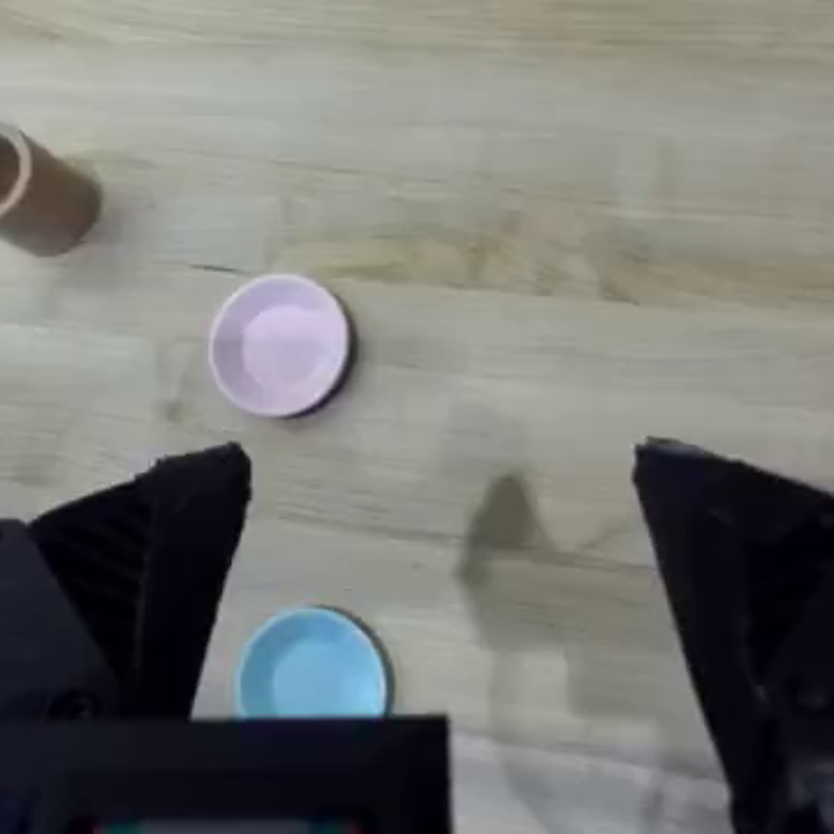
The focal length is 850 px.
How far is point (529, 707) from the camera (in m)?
0.42
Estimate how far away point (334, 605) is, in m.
0.44
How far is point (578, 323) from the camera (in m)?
0.44
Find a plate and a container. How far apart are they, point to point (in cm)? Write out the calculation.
Plate: pixel (283, 344), depth ≈ 46.4 cm
Container: pixel (22, 191), depth ≈ 44.9 cm
Difference in the image plane ≈ 15.8 cm
Depth difference = 46.4 - 44.9 = 1.5 cm
Straight-line distance = √(difference in the image plane² + depth difference²) = √(15.8² + 1.5²) = 15.9 cm
